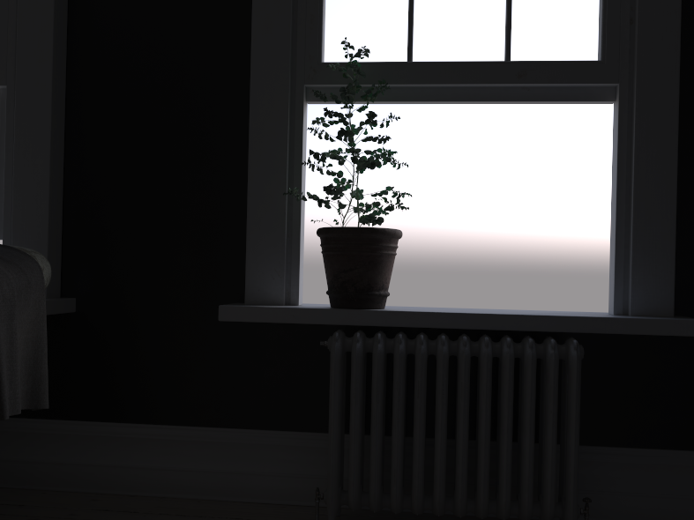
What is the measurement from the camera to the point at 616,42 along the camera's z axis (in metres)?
3.35

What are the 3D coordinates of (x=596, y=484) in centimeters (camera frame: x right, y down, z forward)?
(109, 98, 341)

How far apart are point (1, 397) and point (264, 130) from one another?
1.65 m

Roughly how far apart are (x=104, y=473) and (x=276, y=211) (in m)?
1.48

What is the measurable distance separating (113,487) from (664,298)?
261 cm

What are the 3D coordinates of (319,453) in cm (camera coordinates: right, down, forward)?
(-12, 88, 355)

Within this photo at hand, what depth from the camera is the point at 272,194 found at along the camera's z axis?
11.4 feet

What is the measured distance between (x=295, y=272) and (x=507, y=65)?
4.24 feet

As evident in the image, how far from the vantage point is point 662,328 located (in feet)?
10.3

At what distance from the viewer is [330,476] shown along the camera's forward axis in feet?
10.4

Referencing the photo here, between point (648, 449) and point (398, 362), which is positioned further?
point (648, 449)

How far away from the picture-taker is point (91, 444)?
3.68m

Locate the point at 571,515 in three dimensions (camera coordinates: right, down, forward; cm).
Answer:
(89, 101, 307)

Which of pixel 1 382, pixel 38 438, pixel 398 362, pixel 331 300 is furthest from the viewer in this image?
pixel 38 438

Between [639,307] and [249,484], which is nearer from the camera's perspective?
[639,307]

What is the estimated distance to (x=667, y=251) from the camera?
3.29m

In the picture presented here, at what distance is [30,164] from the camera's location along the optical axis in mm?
3615

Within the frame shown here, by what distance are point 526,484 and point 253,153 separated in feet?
5.97

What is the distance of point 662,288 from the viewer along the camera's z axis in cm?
329

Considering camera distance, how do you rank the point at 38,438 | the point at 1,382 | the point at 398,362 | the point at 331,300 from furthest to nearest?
the point at 38,438 → the point at 331,300 → the point at 398,362 → the point at 1,382

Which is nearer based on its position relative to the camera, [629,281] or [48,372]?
[629,281]

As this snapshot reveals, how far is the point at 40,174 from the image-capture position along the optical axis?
3608 millimetres

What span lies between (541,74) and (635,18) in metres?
0.45
